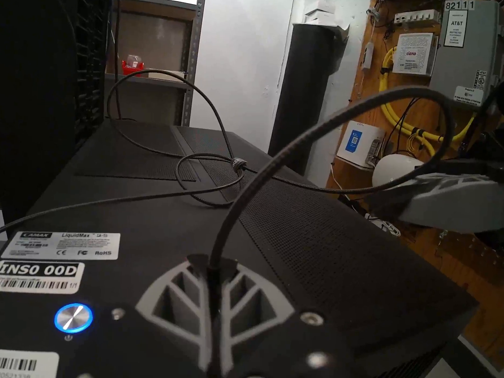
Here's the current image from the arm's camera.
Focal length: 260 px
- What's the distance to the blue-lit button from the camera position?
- About 0.114 m.
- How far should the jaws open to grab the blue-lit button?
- About 0.018 m.
